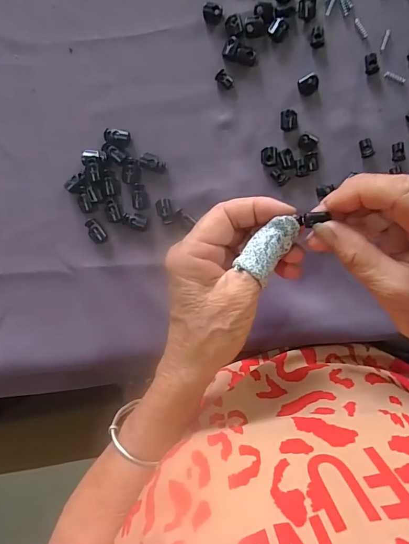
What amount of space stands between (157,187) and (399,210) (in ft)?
0.630

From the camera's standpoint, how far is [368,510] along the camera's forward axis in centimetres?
17.6

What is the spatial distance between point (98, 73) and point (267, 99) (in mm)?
140

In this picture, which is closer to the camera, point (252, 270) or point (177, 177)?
point (252, 270)

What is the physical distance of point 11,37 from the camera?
31.8 centimetres

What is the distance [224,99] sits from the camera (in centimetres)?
31.3

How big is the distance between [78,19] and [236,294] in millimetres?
266

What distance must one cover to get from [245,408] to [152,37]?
299 millimetres

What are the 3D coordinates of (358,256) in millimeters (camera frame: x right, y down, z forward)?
(87, -9, 218)

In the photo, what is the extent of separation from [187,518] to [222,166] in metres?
0.248

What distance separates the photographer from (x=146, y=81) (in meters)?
0.318

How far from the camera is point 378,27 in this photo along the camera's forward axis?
0.302 metres

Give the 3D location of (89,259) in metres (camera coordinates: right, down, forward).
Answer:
(-0.099, -0.010, 0.330)

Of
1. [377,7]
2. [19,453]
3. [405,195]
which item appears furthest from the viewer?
[19,453]

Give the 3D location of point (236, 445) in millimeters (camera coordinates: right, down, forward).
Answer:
(19, 105, 230)

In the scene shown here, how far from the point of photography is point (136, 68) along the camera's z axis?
0.317 meters

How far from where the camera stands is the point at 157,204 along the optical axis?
322 mm

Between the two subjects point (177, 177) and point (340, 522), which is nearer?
point (340, 522)

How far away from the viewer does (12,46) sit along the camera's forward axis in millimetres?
318

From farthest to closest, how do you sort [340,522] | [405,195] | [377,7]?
[377,7]
[405,195]
[340,522]

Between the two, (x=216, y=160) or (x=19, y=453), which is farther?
(x=19, y=453)

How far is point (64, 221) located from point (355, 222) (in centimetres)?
23.1

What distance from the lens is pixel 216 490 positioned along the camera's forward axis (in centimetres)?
20.9
